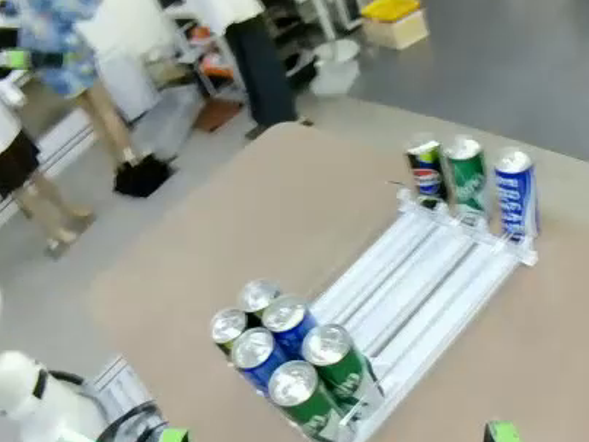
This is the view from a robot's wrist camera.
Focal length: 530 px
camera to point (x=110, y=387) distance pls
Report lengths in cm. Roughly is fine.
Depth: 103 centimetres.
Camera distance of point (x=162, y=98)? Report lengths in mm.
Depth: 3578 millimetres.
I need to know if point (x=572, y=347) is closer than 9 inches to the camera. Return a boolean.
False
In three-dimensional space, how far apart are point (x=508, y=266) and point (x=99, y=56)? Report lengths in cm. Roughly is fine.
Approximately 395 centimetres.
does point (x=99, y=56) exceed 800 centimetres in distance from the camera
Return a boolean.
False
